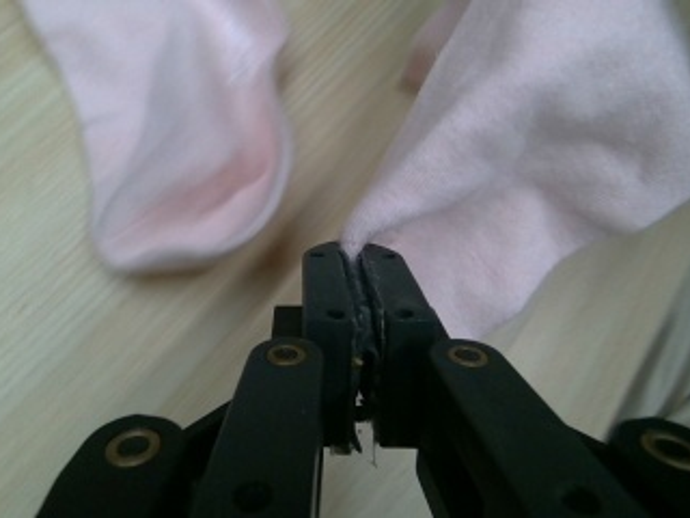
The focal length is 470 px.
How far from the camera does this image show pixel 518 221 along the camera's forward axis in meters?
0.11

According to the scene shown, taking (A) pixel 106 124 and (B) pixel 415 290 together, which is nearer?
(B) pixel 415 290

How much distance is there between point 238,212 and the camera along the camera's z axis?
13.3 cm

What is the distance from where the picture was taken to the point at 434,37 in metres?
0.17

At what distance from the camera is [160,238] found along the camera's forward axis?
0.403 feet

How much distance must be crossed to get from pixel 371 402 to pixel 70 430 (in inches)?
3.34

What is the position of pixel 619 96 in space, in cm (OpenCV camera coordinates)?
(5.2, -3.1, 9.2)

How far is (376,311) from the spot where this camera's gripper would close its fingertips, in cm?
3.1

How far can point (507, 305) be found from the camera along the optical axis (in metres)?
0.11

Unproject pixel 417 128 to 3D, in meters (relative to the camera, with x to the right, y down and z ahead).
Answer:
(0.015, -0.027, 0.099)

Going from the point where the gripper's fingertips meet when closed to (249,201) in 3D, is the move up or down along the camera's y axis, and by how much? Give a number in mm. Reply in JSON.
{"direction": "up", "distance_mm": 23}

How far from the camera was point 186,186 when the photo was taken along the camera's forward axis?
12.5 cm

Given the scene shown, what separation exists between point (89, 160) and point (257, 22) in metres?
0.07

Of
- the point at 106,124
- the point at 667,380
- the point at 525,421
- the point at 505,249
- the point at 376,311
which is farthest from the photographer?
the point at 667,380

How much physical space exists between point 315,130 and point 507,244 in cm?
7.9

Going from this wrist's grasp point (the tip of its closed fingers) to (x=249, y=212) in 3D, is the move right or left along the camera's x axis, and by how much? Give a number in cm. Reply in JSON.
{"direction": "left", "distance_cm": 2.9}

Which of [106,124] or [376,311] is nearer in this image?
[376,311]

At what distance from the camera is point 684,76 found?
90mm

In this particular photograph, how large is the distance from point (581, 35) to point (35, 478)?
0.511 ft

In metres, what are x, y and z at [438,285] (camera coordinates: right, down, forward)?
(0.021, 0.006, 0.109)

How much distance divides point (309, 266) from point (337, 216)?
0.06 m

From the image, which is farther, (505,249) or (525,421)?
(505,249)

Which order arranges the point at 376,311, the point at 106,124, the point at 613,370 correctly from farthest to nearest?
the point at 613,370
the point at 106,124
the point at 376,311

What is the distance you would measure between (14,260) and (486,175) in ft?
0.41

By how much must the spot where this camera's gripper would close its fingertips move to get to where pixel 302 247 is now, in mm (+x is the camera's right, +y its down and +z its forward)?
(-14, -10, 31)

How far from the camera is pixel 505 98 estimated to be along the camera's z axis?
0.303 feet

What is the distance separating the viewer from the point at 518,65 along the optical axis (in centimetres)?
9.1
